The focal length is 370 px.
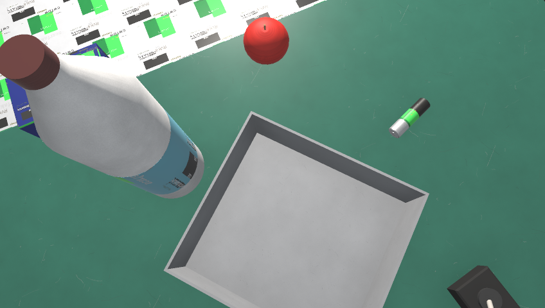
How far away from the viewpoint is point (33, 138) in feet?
1.790

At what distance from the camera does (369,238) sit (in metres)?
0.488

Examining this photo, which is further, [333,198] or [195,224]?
[333,198]

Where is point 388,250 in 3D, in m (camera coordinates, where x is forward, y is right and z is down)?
(0.469, 0.146, 0.121)

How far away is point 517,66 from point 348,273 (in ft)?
1.269

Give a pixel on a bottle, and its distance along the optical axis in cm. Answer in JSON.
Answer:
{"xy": [103, 117], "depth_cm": 27.4}

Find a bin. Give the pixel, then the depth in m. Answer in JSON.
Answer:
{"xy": [296, 226], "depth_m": 0.496}

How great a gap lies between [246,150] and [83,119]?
0.892 ft

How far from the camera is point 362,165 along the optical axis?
0.437 m

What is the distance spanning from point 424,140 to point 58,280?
529 millimetres

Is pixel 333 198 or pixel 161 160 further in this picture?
pixel 333 198

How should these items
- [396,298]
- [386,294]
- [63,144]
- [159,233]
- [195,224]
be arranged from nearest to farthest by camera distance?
[63,144] → [386,294] → [195,224] → [396,298] → [159,233]

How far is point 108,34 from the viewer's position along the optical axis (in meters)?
1.414

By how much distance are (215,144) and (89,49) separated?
0.202 m

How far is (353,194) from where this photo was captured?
503 millimetres

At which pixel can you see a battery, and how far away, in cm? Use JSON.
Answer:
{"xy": [409, 117], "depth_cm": 51.1}

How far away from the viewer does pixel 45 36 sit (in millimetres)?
1423

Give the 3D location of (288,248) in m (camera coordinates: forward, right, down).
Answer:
(0.489, 0.021, 0.123)

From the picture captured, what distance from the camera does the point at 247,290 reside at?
1.568 ft

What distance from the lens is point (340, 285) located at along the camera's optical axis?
475mm
